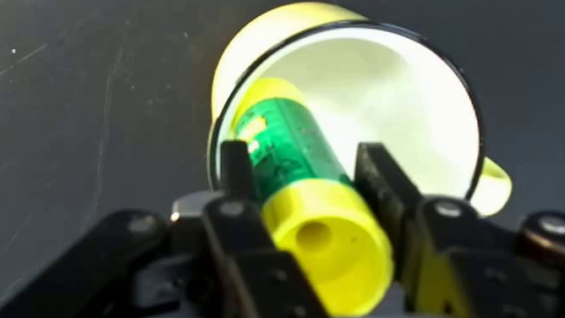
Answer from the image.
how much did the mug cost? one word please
unknown
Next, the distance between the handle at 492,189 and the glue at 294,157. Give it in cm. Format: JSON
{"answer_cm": 12.5}
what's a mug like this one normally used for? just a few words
drinking coffee or tea
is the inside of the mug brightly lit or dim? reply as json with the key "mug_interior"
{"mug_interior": "brightly lit"}
